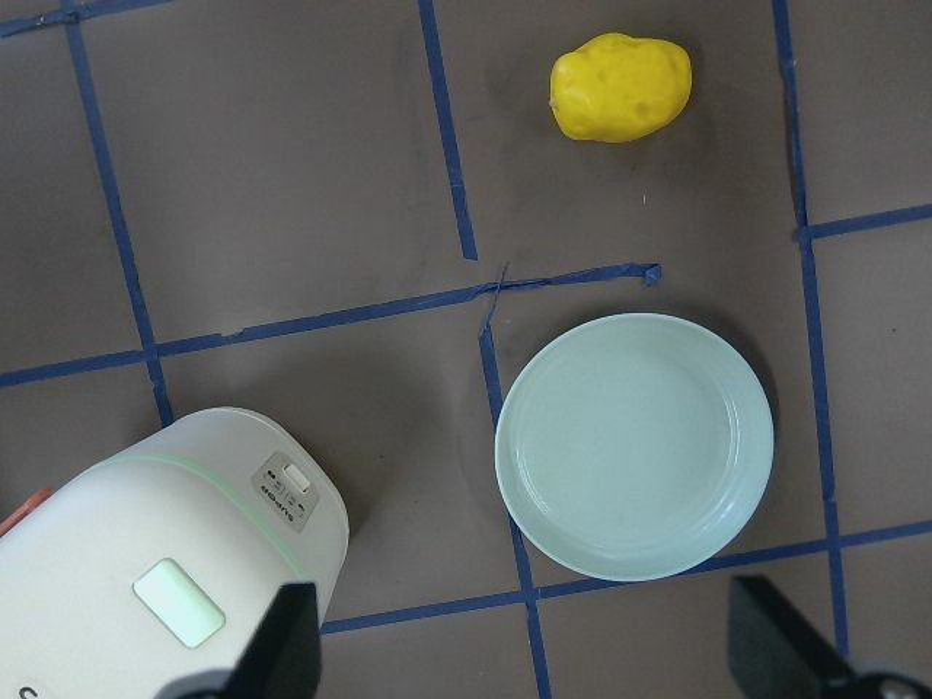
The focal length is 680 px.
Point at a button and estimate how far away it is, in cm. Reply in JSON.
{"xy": [179, 600], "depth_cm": 32.8}
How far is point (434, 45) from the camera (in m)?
0.46
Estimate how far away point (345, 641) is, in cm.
53.3
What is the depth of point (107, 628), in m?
0.33
